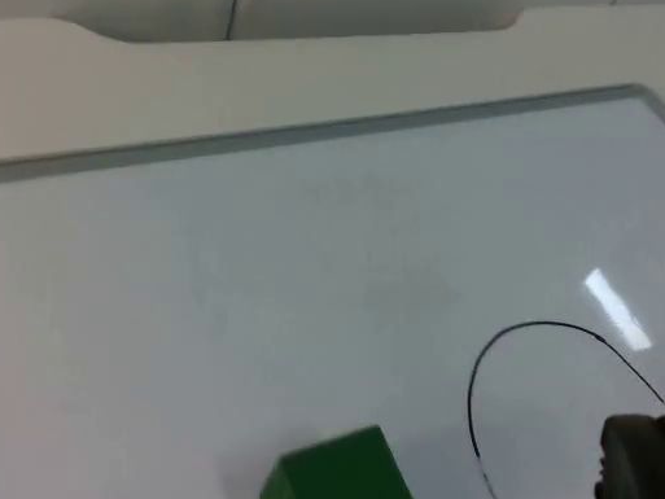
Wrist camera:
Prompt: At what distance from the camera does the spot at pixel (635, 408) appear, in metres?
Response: Its depth is about 0.475 metres.

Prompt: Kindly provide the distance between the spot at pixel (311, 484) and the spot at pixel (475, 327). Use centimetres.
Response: Somewhere around 18.0 centimetres.

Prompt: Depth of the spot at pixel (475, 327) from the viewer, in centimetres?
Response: 48.0 centimetres from the camera.

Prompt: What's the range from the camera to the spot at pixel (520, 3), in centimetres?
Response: Close to 74.2 centimetres.

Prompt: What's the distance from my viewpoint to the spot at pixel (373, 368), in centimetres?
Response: Roughly 44.2 centimetres.

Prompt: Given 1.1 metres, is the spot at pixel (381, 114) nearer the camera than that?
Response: Yes.

